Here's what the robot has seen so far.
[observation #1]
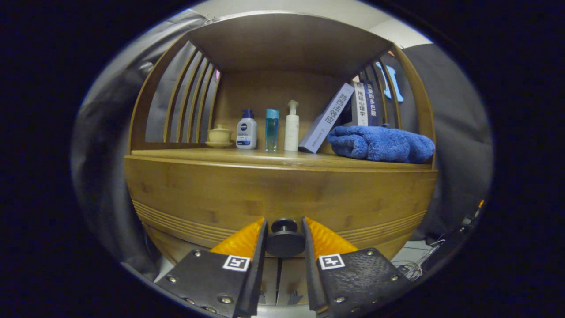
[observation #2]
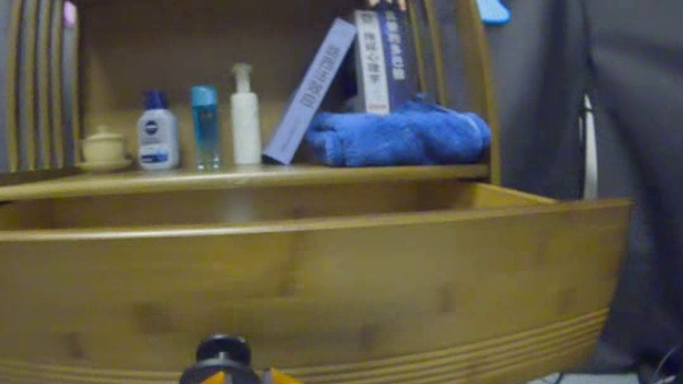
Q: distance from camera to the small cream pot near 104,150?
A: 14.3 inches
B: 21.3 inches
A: B
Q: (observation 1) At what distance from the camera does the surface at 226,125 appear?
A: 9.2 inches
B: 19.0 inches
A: B
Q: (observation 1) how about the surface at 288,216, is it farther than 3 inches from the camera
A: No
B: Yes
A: B
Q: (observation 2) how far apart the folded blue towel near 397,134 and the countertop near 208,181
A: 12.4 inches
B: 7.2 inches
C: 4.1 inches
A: B
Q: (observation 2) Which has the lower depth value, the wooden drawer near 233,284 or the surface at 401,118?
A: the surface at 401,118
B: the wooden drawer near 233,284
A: B
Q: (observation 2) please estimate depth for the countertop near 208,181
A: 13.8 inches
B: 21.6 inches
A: A
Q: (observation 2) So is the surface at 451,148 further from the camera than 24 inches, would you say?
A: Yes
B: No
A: B
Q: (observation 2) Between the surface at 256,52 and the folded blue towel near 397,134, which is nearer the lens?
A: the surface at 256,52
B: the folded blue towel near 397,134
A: B
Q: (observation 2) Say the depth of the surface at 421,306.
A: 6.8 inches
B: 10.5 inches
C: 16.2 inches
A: A
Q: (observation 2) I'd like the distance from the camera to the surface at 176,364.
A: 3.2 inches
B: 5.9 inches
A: B
